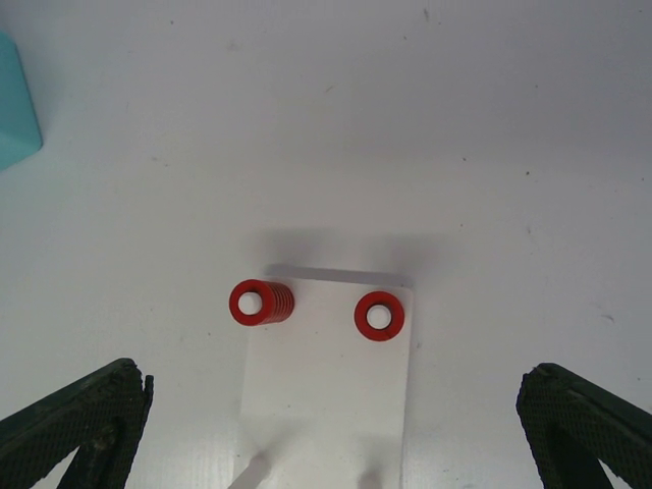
Operator: Shift needed to aim at the white baseplate at (322, 412), excluding any forward motion? Write numbers in words.
Robot: left: zero centimetres / down: sixteen centimetres
Operator: How far would my fingertips travel in a straight line to get to the teal bin at (21, 142)? Write numbers in words.
Robot: thirty-nine centimetres
Operator: How far is the large red spring at (259, 303) from the end of the gripper fingers? Write numbers in words.
Robot: sixteen centimetres
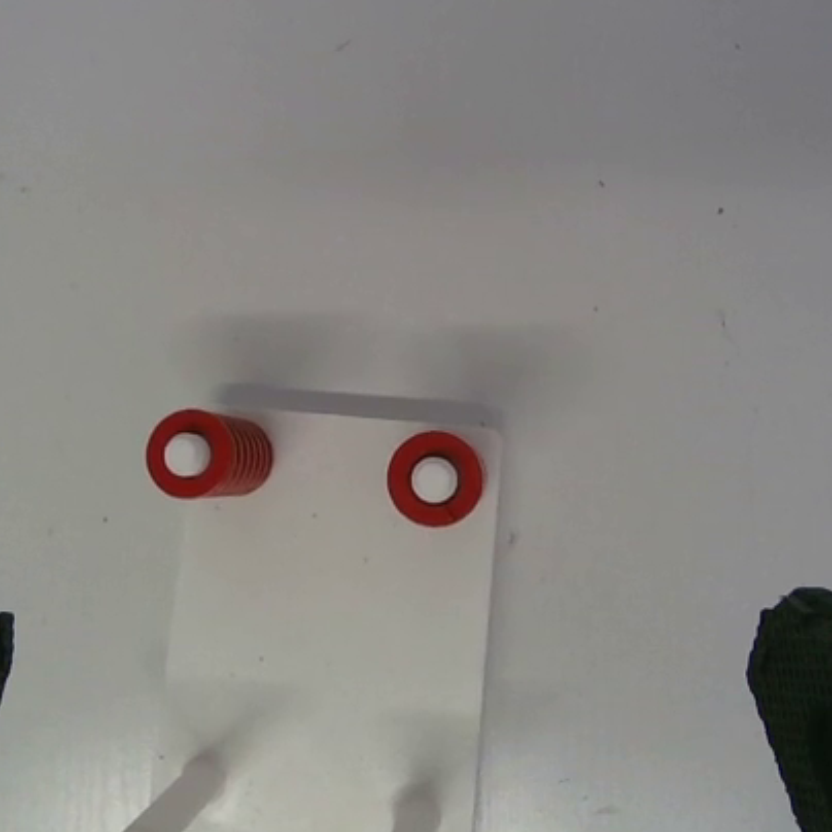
Operator: Shift needed to aim at the white baseplate at (328, 655), excluding any forward motion? Write numbers in words.
Robot: left: one centimetre / down: sixteen centimetres
Operator: How far would my fingertips travel in a straight line to get to the large red spring at (204, 452)? Write numbers in words.
Robot: seventeen centimetres
